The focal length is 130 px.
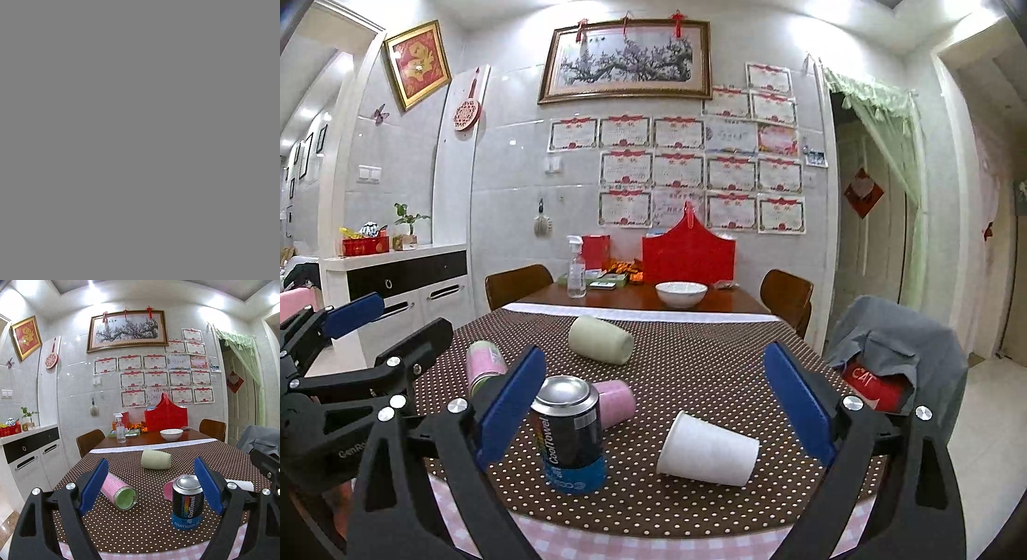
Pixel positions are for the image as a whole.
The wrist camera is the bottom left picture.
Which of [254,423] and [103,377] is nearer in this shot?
[103,377]

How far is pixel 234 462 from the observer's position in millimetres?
427

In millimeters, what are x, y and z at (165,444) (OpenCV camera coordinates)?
(160, 154, 809)

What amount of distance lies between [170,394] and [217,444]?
0.881 metres

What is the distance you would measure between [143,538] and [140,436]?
92.3cm

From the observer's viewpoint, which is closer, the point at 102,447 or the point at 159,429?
the point at 102,447

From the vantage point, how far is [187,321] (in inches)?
53.04

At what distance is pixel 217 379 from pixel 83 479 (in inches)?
70.20

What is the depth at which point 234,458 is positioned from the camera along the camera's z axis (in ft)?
1.517

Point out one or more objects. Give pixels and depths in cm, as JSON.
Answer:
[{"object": "pink cup", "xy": [168, 490], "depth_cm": 31.2}, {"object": "can", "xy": [188, 504], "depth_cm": 18.4}, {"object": "pink tin", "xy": [118, 493], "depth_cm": 27.4}, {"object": "green cup", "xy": [156, 460], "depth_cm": 47.7}]

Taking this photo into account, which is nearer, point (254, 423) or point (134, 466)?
point (134, 466)

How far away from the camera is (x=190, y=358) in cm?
140.4

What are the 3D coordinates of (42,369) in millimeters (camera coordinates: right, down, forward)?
(-1348, -697, 1355)

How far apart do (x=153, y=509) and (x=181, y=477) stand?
5.28 inches

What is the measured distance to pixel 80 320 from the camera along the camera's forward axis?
1.327 metres

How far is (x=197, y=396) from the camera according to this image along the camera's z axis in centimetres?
144.8

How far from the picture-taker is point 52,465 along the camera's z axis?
1.180 m

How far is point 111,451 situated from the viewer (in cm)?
76.6
